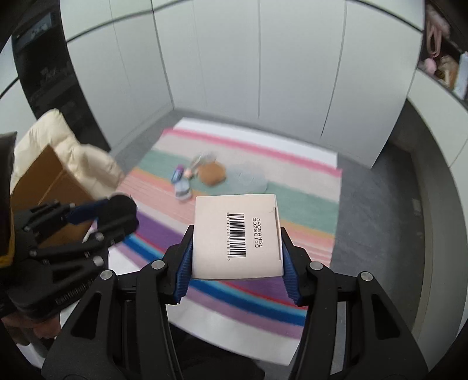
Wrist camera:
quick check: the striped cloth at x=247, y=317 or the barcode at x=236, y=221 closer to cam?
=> the barcode
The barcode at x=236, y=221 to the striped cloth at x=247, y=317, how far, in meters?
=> about 0.252 metres
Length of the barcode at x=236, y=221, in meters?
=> about 0.025 metres
